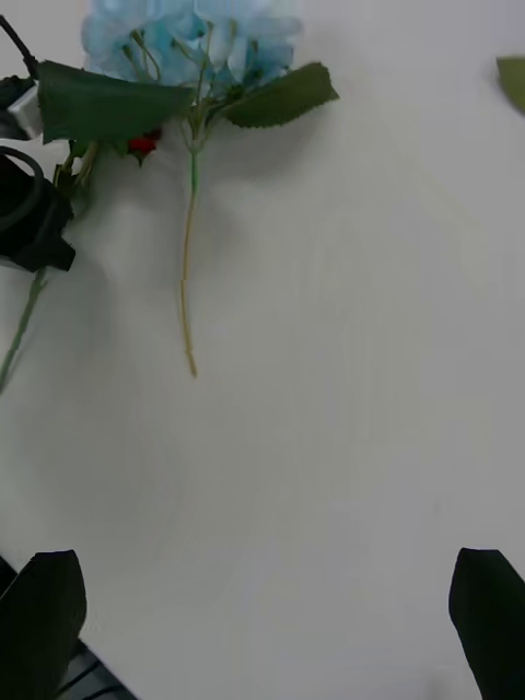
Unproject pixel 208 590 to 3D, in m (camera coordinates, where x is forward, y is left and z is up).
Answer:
(0.318, 0.036, -0.178)

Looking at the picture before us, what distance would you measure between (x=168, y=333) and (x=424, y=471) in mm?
218

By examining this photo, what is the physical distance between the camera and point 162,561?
12.95 inches

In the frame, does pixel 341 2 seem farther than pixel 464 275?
Yes

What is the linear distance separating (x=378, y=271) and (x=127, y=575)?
30.3 cm

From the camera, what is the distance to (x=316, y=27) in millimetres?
353

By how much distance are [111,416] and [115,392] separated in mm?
20

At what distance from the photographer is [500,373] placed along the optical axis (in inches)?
11.36

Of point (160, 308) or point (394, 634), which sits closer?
point (394, 634)

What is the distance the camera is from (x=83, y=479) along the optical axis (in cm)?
35.4

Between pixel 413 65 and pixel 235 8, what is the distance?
0.472ft

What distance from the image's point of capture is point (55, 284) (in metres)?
0.384

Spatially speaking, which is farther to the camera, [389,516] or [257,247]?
[257,247]

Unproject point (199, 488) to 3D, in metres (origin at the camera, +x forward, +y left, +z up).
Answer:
(0.329, 0.044, -0.105)

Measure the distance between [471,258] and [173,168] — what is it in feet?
0.824

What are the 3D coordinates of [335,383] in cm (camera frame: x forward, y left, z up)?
(31.4, -5.7, -2.3)

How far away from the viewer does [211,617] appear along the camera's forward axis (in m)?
0.315

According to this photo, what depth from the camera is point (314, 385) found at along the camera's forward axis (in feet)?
1.042

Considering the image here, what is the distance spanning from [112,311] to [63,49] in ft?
0.894

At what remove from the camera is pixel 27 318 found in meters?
0.386

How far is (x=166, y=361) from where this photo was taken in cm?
34.8
